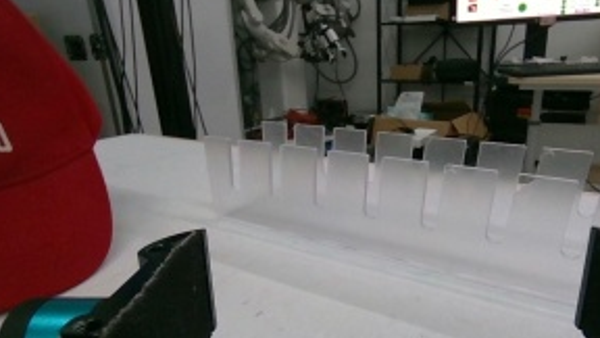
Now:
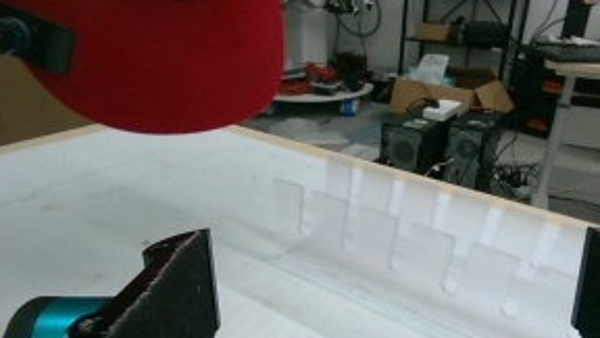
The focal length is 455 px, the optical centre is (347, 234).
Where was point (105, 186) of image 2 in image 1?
hidden
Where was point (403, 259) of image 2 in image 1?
[330, 193]
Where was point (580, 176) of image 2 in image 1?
hidden
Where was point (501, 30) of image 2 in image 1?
[470, 65]
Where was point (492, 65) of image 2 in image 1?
[467, 99]
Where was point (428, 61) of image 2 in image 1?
[404, 99]
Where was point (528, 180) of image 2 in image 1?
hidden
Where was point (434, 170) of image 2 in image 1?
hidden
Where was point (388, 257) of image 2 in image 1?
[317, 194]
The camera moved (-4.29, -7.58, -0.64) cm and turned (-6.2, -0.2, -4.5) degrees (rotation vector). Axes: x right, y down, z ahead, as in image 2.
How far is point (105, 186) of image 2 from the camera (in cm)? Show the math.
Same point in image 1: hidden, so can't triangulate
Estimated depth: about 46.4 cm
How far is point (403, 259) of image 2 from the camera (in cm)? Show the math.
Same point in image 1: (330, 193)
Lens distortion: small
With the camera's turn undone = (330, 193) rotated by (6.2, 0.2, 4.5) degrees = (337, 142)
Parallax in y = 142 - 259 = -117 px
Pixels from centre = 142 - 234 = -92 px
Depth = (focal length * move down - pixels from centre * move ahead) / parallax = (455 * (-7.58) - (-92) * (-0.64)) / (-117) = (-3448.9 - 58.88) / (-117) = -3507.78 / (-117) = 30.0 cm
